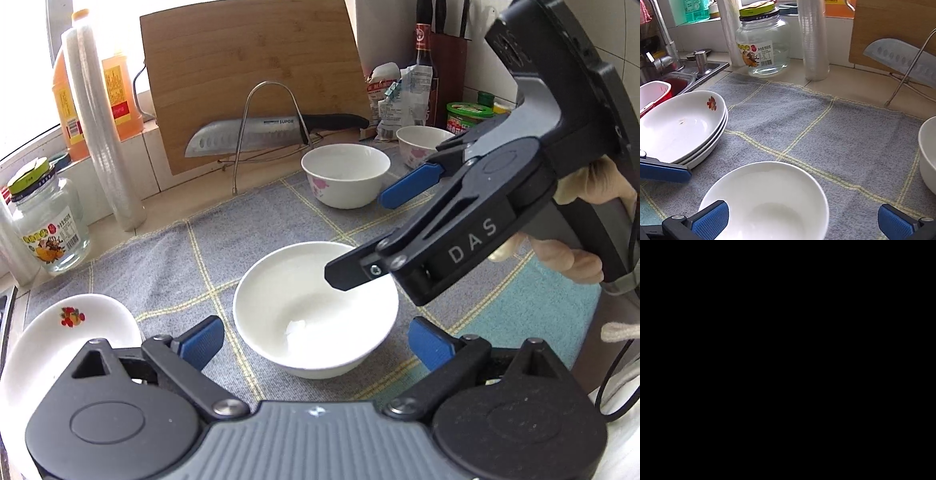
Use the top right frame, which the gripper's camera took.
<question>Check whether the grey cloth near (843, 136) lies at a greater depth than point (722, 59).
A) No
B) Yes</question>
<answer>A</answer>
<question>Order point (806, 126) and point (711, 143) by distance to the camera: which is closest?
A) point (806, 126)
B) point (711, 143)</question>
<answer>B</answer>
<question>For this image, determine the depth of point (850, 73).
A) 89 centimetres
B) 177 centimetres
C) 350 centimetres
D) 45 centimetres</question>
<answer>D</answer>
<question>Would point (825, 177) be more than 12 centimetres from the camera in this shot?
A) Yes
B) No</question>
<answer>A</answer>
